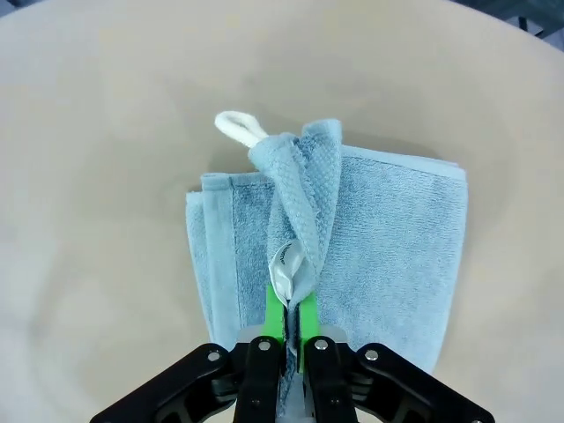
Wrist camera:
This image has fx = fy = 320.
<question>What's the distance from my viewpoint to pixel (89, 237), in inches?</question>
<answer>Close to 8in.</answer>
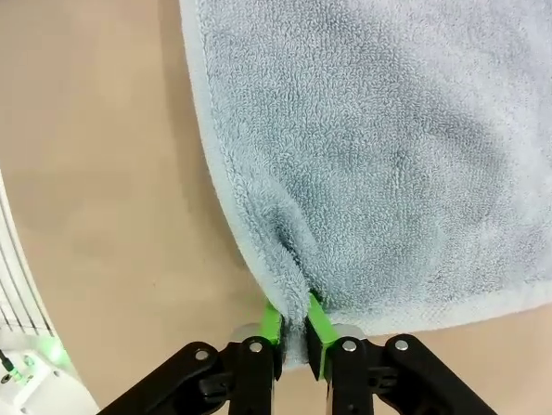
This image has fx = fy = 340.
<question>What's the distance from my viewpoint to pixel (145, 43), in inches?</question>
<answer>Close to 5in.</answer>
